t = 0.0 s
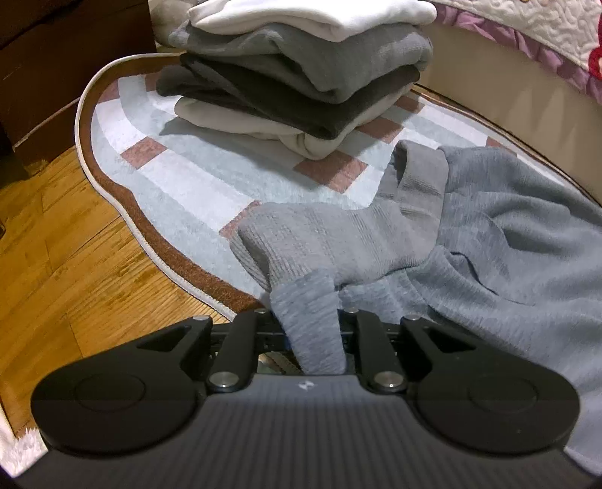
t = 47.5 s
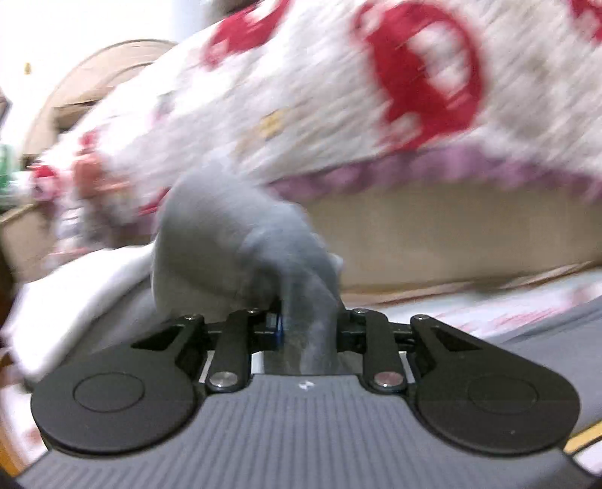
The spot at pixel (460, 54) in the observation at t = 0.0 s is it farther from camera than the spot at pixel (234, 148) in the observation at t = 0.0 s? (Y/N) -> Y.
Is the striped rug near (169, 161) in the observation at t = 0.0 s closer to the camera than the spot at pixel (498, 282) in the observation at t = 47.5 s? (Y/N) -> Y.
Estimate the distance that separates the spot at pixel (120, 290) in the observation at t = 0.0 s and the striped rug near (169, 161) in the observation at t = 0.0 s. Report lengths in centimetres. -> 18.3
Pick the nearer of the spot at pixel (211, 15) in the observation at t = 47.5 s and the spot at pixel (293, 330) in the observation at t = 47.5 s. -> spot at pixel (293, 330) in the observation at t = 47.5 s
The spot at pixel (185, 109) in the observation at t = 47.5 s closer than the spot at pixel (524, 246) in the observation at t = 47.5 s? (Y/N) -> N.
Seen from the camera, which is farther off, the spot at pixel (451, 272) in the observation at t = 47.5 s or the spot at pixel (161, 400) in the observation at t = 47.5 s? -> spot at pixel (451, 272) in the observation at t = 47.5 s
